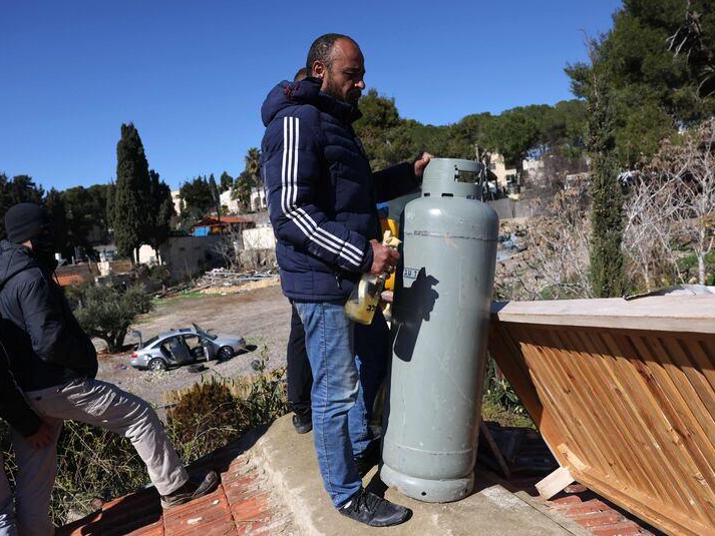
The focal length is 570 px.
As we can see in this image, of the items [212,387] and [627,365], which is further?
[212,387]

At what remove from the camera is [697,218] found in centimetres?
1004

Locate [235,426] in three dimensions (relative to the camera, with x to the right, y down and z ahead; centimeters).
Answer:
(-112, 145, 519)

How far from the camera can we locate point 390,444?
8.64 ft

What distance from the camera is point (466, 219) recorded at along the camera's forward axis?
2.41 meters

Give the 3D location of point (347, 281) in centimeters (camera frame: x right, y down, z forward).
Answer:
(-4, 6, 241)

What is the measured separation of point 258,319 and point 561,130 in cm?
3922

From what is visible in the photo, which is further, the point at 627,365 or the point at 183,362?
the point at 183,362

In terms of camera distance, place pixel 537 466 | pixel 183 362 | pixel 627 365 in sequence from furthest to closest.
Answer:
pixel 183 362 > pixel 537 466 > pixel 627 365

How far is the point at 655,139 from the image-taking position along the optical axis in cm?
1846

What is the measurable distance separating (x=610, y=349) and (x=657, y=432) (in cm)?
39

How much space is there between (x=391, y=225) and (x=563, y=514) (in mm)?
1648

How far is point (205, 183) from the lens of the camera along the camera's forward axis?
72.6m

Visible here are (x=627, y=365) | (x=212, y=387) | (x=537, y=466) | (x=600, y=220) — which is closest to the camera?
(x=627, y=365)

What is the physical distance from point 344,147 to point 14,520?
2.52 metres

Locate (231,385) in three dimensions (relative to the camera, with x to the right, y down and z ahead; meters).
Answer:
(-1.60, 1.48, 7.18)

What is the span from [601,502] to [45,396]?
296cm

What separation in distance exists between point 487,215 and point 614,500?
57.7 inches

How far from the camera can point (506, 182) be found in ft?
194

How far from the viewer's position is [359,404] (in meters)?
3.04

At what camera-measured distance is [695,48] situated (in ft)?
67.9

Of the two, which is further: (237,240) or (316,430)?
(237,240)

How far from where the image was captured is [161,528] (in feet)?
9.81
